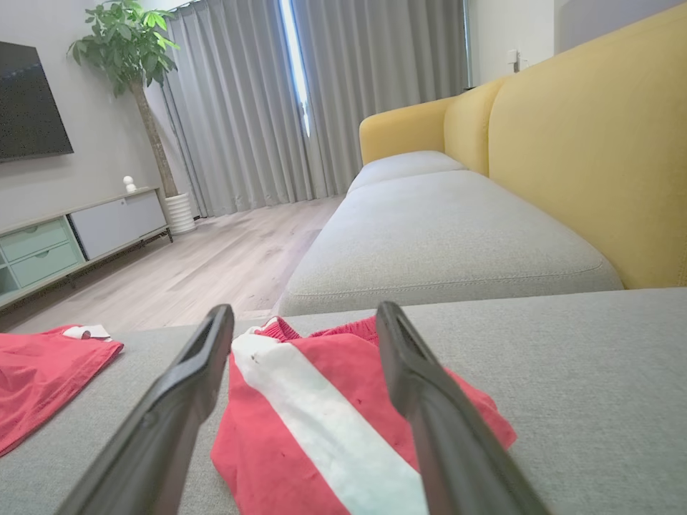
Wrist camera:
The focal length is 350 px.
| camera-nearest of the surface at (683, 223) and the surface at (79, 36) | The surface at (683, 223). |
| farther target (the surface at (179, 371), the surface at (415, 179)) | The surface at (415, 179). |
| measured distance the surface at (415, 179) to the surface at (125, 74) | 2.91m. |
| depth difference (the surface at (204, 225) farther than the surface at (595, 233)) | 2.82m. |
